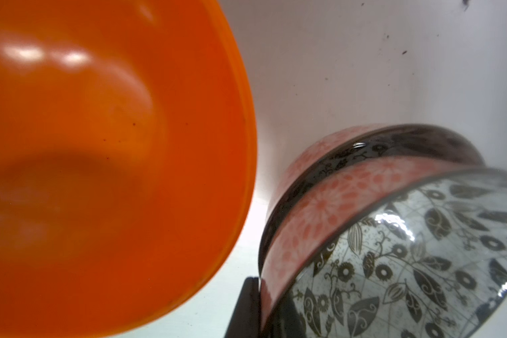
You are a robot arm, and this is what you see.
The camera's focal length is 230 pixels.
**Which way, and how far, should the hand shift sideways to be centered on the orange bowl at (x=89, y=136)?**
I need to move sideways to line up with the orange bowl at (x=89, y=136), and the move is 0.075 m left.

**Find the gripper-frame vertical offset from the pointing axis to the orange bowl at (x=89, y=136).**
The gripper's vertical error to the orange bowl at (x=89, y=136), expressed in its own frame, is 0.053 m up.

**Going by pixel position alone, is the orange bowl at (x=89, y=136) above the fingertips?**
Yes.

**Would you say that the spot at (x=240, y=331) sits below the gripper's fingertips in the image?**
Yes.

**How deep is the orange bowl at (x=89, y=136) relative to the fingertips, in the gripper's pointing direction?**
Counting only the direction the gripper points, the orange bowl at (x=89, y=136) is ahead of the jaw tips by 0.027 m.

